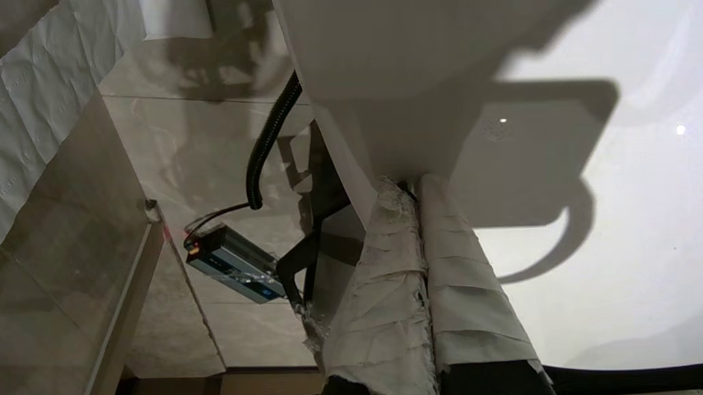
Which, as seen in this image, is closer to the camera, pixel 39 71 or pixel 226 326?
pixel 39 71

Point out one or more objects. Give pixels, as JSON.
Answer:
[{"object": "lid", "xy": [651, 239]}]

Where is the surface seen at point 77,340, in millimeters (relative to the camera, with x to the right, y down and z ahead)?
(-384, 202, 631)

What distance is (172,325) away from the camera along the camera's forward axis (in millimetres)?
1193

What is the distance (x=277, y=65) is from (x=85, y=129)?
279 millimetres

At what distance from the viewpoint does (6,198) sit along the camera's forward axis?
1.127ft

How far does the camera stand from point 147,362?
4.451 feet

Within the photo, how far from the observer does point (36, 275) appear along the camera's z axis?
54.1cm

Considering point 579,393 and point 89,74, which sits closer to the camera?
point 579,393

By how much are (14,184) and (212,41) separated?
34.1 centimetres

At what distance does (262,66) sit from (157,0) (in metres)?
0.149

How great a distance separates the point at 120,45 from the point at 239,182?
0.338m

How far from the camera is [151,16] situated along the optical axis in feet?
1.923

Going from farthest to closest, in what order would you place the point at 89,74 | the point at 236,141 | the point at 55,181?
the point at 236,141
the point at 55,181
the point at 89,74

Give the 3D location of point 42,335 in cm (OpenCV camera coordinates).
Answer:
(-38.0, 17.1, 55.5)

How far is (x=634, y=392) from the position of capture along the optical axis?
33.6 centimetres

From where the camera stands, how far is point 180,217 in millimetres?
880

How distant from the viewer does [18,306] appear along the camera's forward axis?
510 millimetres
